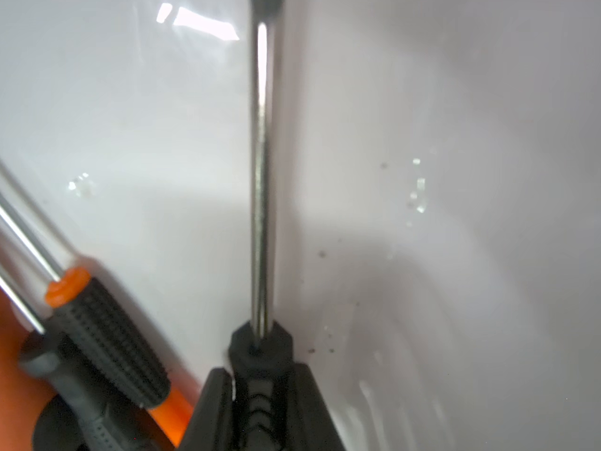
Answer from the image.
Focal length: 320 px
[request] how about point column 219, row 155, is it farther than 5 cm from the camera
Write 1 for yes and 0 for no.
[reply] 1
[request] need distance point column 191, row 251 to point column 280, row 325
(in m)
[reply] ~0.031 m
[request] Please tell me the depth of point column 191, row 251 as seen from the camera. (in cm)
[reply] 7.8 cm or so.
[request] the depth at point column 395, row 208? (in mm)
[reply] The depth is 70 mm.
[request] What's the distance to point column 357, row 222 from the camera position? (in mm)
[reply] That's 73 mm.
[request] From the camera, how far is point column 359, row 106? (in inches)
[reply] About 2.3 in.
